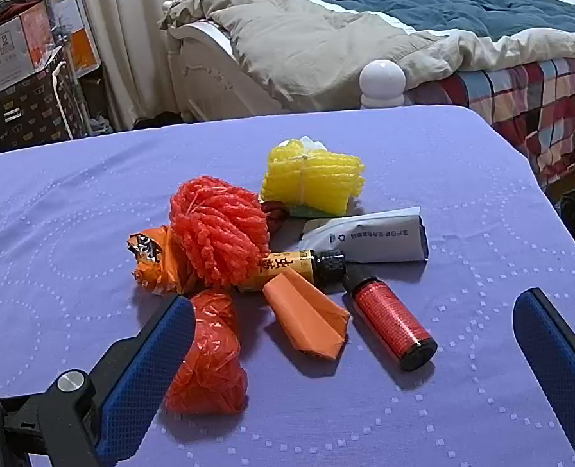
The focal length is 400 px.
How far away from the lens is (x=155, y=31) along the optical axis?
169.6cm

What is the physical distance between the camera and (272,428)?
18.1cm

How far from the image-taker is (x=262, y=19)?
75.0cm

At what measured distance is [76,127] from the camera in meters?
1.143

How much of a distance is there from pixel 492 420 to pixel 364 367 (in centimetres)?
7.3

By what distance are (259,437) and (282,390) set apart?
0.030m

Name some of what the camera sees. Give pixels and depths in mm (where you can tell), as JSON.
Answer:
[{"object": "purple-clothed table", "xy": [25, 237], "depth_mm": 329}, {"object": "orange foam net", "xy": [218, 229]}, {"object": "folded orange paper", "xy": [305, 319], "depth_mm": 213}, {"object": "bed", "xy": [411, 33]}, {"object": "yellow foam net", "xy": [312, 174]}, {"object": "yellow-labelled dark bottle", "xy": [301, 267], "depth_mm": 238}]

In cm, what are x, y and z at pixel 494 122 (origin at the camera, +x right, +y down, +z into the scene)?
(37.3, -19.9, 62.3)

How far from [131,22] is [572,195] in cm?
194.6

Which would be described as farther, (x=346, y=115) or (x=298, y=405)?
(x=346, y=115)

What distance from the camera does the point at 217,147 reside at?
413mm

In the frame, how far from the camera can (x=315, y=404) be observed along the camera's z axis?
0.189 metres

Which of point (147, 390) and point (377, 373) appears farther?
point (377, 373)

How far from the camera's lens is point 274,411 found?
0.189 m

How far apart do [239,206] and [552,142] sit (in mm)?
884

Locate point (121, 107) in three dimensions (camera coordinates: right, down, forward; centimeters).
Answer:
(-86.3, -60.5, 180.3)

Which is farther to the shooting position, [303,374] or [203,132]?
[203,132]

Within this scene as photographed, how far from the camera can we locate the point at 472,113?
0.407 meters
